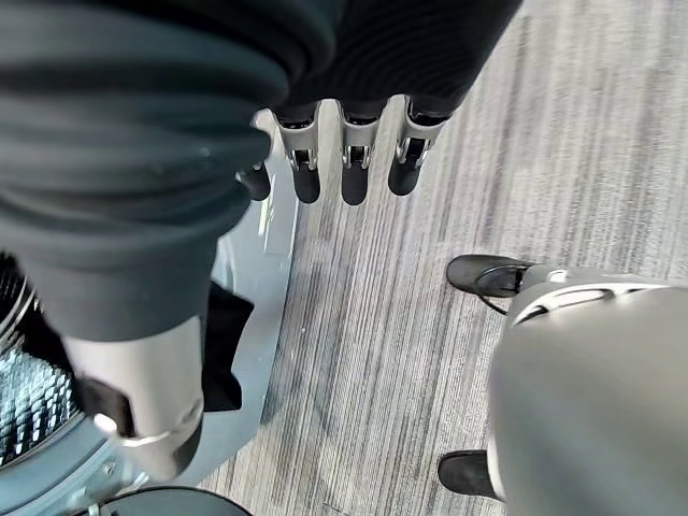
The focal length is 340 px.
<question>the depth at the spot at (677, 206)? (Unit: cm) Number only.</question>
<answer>45.9</answer>
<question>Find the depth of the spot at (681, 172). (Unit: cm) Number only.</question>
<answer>45.6</answer>
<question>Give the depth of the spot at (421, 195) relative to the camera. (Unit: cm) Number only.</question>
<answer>56.9</answer>
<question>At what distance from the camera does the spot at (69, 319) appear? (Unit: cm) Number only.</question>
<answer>6.3</answer>
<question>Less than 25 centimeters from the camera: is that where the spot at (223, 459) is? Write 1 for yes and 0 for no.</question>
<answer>0</answer>
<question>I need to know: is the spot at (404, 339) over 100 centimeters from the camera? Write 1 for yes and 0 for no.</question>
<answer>0</answer>
